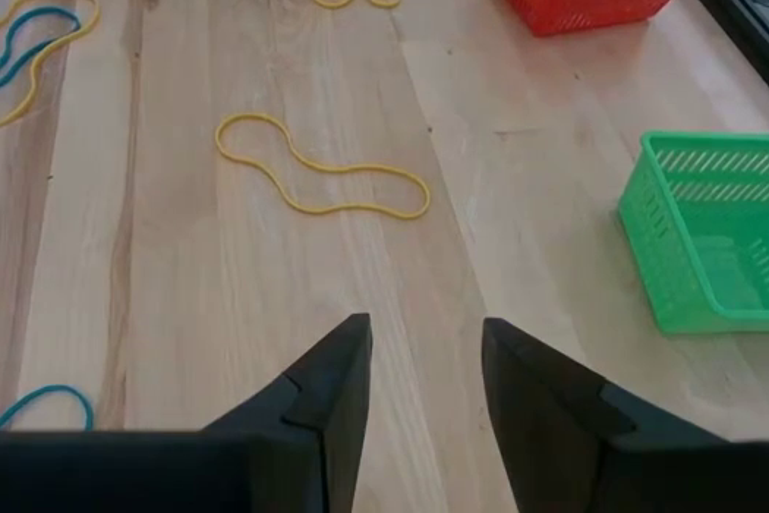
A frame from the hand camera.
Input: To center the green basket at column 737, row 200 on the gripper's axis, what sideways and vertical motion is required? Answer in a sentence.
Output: Move 8.7 inches to the right and 0.8 inches down.
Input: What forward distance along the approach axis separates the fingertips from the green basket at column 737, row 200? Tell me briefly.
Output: About 8.1 inches.
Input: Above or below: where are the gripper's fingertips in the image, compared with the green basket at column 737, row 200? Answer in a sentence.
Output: In the image, the gripper's fingertips are below the green basket at column 737, row 200.
